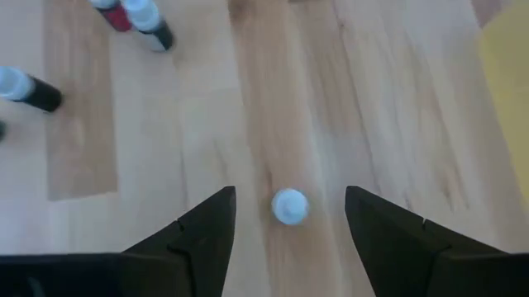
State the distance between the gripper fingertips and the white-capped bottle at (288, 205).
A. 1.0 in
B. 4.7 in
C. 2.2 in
A.
